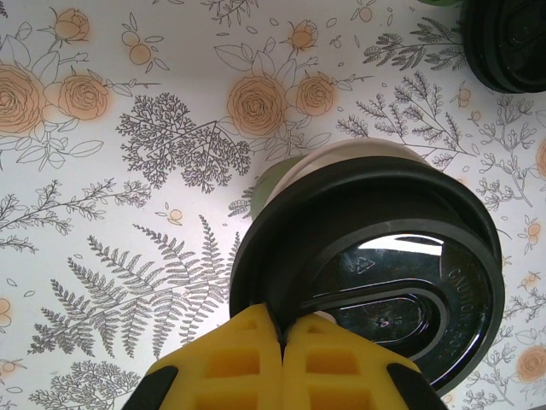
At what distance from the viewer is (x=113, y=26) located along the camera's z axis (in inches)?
7.73

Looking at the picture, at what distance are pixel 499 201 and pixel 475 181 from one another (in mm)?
32

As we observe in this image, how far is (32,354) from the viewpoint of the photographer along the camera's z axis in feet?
0.73

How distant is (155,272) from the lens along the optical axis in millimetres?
229

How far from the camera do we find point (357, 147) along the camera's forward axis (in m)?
0.12

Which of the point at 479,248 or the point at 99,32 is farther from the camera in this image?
the point at 99,32

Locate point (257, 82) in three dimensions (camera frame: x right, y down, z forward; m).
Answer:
(-0.012, -0.082, 0.220)

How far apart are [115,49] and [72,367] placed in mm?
214

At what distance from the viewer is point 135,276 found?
0.743 ft

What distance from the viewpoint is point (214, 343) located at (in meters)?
0.07

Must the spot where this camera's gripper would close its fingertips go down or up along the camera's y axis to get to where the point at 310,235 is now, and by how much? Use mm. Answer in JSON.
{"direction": "up", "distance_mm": 27}

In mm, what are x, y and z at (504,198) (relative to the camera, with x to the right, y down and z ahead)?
(195, -6, 280)

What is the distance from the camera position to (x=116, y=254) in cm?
22.1

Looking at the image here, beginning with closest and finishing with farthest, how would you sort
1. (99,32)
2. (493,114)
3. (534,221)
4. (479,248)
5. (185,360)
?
(185,360), (479,248), (99,32), (493,114), (534,221)

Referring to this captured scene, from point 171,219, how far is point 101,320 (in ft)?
0.28

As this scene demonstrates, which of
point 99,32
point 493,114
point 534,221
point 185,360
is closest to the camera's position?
point 185,360

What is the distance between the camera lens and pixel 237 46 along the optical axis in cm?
21.3

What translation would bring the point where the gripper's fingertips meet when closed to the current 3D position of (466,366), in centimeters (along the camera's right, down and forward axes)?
(5.8, 1.6, 1.0)

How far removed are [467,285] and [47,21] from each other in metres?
0.24

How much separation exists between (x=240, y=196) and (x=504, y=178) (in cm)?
22.2

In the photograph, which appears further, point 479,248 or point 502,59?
point 502,59

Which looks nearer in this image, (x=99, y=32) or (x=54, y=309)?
(x=99, y=32)

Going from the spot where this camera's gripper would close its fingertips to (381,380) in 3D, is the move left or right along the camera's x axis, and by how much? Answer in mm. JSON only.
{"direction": "right", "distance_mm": 17}

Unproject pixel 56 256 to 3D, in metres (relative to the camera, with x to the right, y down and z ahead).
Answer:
(-0.142, 0.033, 0.213)

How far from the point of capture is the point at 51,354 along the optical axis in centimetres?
22.4

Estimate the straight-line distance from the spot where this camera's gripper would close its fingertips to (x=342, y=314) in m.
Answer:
0.02

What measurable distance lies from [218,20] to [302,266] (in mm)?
188
